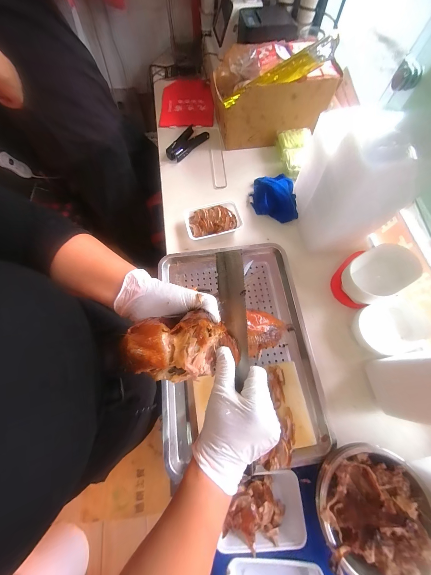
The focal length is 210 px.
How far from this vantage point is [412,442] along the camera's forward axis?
1.522 feet

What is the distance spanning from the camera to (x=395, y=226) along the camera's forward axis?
0.55 m

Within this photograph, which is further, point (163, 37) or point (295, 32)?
point (163, 37)

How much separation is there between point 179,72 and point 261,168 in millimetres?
644

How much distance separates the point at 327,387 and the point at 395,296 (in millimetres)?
277

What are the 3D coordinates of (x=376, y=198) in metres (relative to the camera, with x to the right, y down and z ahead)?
(0.329, -0.181, 0.431)

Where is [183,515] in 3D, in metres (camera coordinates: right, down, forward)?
(-0.032, 0.227, 0.211)

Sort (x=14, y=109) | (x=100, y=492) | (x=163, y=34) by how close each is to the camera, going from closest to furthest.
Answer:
(x=14, y=109) → (x=163, y=34) → (x=100, y=492)

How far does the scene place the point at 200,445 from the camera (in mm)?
239

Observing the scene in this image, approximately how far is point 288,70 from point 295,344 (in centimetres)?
72.0

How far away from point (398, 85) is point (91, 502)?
72.75 inches

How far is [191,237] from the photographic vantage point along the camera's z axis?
61.9cm

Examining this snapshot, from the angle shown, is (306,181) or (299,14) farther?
(299,14)

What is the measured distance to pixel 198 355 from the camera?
223mm

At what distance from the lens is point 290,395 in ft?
1.44

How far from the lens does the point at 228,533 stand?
39.0 centimetres

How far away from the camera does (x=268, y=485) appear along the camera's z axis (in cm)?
40.6

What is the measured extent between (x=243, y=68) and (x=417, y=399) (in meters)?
0.95

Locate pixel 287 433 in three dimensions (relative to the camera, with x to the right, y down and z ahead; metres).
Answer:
(0.139, 0.282, 0.408)

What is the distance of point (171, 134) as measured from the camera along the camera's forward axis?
30.75 inches

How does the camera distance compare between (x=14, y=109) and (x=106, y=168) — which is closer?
(x=14, y=109)

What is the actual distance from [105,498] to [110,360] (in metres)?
1.20

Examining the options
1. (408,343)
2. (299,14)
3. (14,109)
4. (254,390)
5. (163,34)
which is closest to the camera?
(254,390)
